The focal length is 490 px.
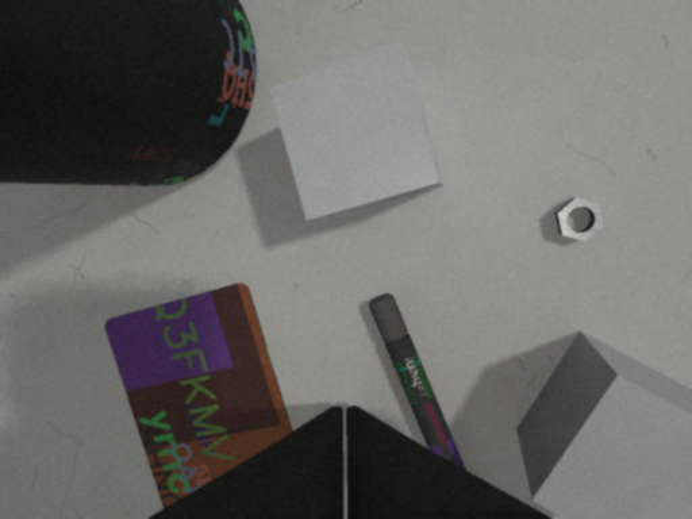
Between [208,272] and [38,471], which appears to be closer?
[208,272]

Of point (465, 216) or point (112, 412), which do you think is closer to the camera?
point (465, 216)

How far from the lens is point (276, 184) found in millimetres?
142

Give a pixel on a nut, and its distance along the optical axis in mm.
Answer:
[589,229], 120 mm

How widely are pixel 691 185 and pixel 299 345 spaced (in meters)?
0.111

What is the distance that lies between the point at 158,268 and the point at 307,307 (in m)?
0.050

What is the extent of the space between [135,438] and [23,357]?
50 millimetres

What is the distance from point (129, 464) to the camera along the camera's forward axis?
16.8 cm

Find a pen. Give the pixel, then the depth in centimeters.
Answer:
(414, 377), 13.3 centimeters

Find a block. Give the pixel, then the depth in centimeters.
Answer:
[608, 438], 9.9 centimeters

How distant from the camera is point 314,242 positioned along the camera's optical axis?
142 millimetres

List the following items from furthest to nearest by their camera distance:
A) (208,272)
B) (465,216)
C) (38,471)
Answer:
(38,471) → (208,272) → (465,216)

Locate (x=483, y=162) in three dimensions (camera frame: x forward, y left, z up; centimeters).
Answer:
(12.8, -3.6, 2.5)

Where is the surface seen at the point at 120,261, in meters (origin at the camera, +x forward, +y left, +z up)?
(0.158, 0.073, -0.001)

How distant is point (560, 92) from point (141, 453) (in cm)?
16.9

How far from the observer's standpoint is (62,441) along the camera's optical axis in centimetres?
17.3

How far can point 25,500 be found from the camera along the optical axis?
181mm

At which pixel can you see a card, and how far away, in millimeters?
(199, 385), 156 millimeters

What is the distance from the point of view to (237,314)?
150 mm

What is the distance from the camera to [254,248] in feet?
0.481

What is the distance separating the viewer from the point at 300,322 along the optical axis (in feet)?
0.480
